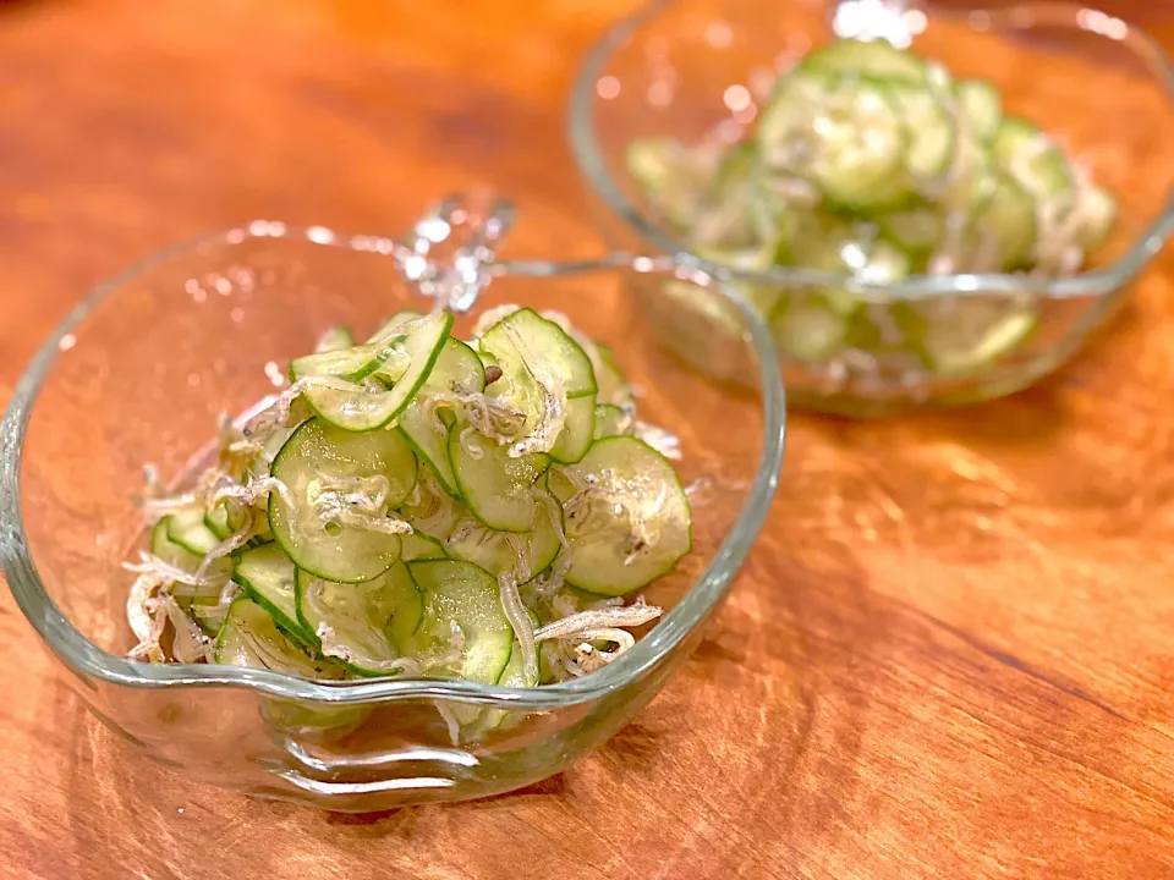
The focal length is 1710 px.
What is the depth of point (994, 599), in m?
0.342
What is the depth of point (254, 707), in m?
0.275
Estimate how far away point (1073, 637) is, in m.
0.334
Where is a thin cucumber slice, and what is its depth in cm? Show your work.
Pixel: (341, 474)
Opposite edges: (325, 579), (349, 432)
Size in the image = √((349 − 325)² + (579 − 432)²) = 149 px
Actual size ≈ 2.4 cm
Distance = focal length × actual size ÷ size in the image = 1710 × 2.4 ÷ 149 = 27.5 cm
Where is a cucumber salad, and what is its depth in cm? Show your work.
Pixel: (420, 511)
Opposite edges: (131, 570), (669, 462)
Size in the image = √((669 − 131)² + (570 − 462)²) = 549 px
Actual size ≈ 9.2 cm
Distance = focal length × actual size ÷ size in the image = 1710 × 9.2 ÷ 549 = 28.7 cm
